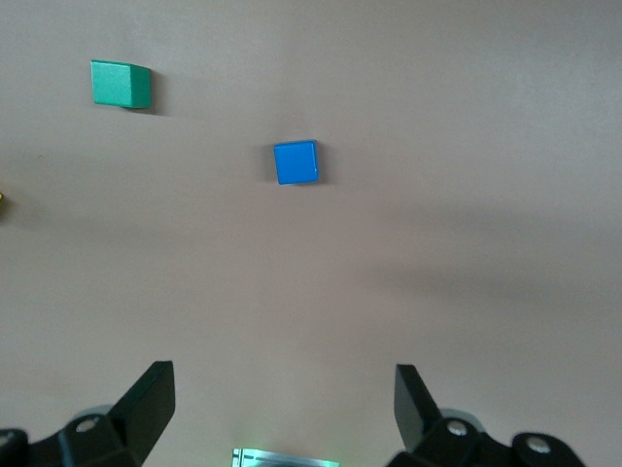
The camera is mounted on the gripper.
* **the point at 570,257 depth value:** 0.534m
* **camera depth of the point at 578,303:** 0.554m
* **the point at 46,396 vs the point at 468,293 closest:** The point at 468,293
* **camera range to the point at 375,214:** 0.529m
* **the point at 374,233 depth estimate:** 0.538m
* **the point at 52,252 z distance from camera:** 0.569m
